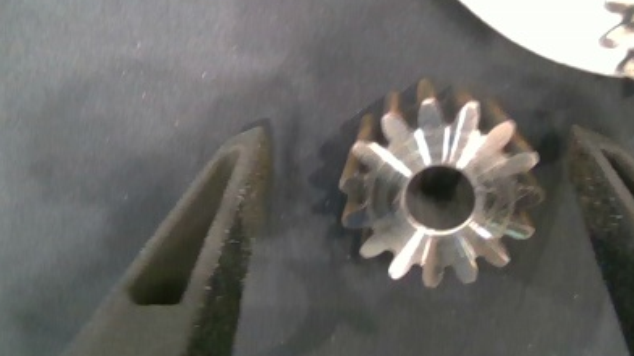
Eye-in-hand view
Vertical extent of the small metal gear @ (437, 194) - 2.5 cm
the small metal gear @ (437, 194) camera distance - 11.9 cm
